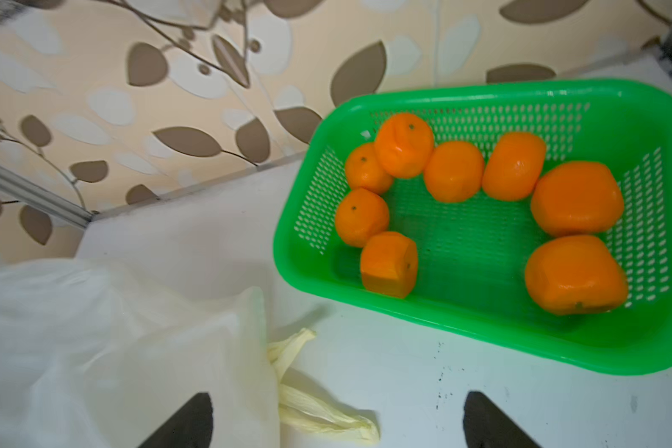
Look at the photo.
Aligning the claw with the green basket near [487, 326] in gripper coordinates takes 0.126 m right and 0.072 m down.
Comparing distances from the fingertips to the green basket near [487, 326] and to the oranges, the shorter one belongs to the green basket.
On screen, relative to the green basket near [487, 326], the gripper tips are lower.
